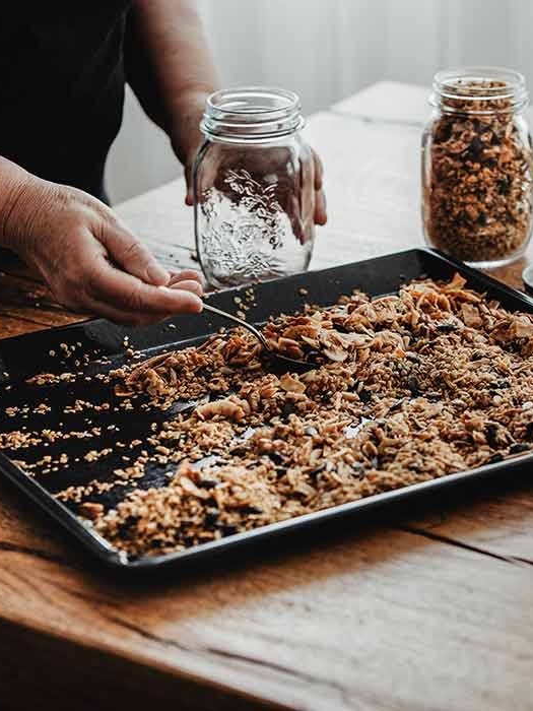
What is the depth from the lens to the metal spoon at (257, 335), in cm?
119.7
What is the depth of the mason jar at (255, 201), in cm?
137.5
